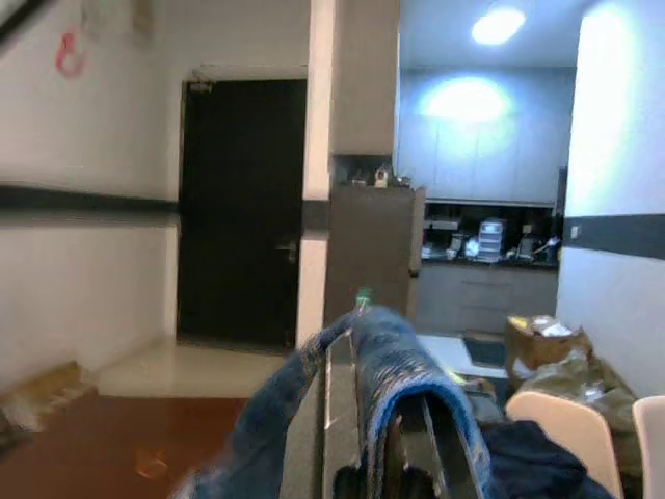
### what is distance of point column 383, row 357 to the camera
Roughly 9.4 centimetres.

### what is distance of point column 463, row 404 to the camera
Roughly 7.9 centimetres.

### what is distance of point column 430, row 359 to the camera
Roughly 9.0 centimetres.

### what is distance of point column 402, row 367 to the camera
Roughly 8.5 centimetres.

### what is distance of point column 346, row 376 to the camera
Roughly 8.8 centimetres.

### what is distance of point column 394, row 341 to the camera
Roughly 10.3 centimetres.

